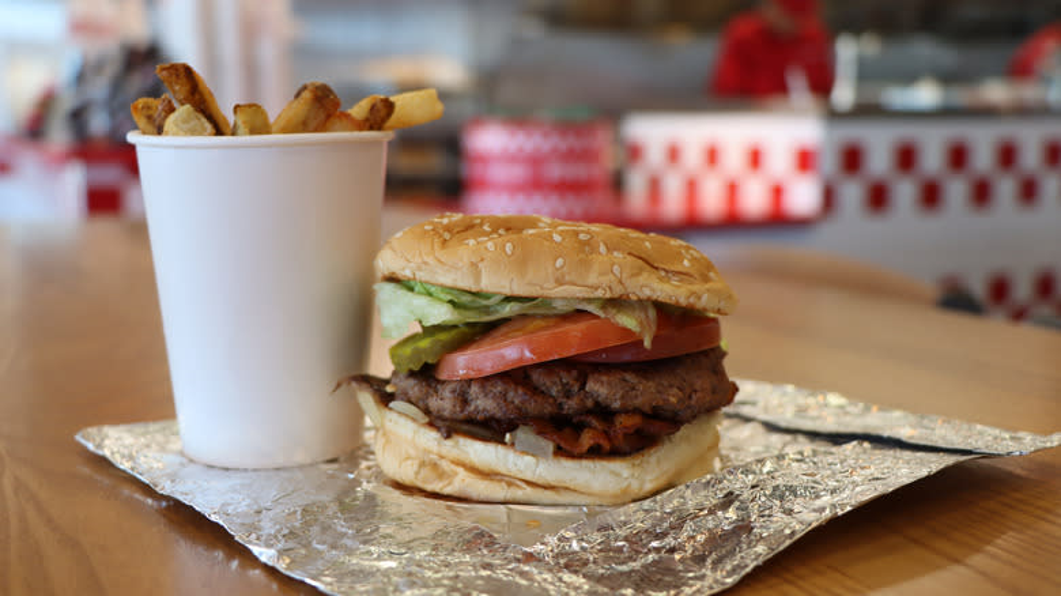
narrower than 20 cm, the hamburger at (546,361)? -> Yep
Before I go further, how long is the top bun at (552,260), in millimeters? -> 107 mm
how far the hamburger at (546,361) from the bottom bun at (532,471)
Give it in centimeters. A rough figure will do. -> 4 cm
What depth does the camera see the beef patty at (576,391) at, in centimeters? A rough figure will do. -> 47 cm
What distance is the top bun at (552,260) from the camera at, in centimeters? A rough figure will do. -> 46 cm
